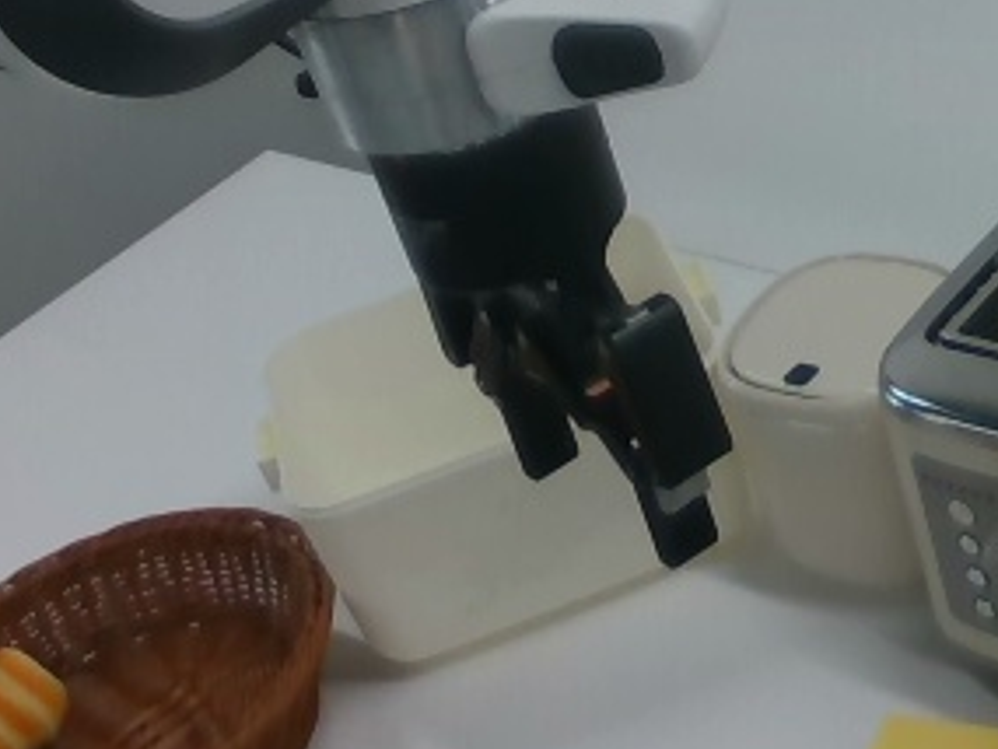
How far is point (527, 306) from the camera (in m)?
0.697
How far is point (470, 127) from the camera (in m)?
0.635
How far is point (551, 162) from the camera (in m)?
0.658
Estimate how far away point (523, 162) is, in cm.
65.2
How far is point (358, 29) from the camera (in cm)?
62.0
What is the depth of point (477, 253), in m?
0.662
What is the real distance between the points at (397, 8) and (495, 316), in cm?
13.5
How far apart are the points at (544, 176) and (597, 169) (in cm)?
2.2
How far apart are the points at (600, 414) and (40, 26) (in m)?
0.225
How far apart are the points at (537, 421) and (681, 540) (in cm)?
9.9
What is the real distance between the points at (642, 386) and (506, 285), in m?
0.054
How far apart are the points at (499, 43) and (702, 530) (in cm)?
18.5
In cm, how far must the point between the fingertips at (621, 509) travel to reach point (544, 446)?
4.5
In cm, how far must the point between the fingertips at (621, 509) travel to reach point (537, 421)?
4.9
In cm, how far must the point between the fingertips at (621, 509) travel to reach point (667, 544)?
5.2
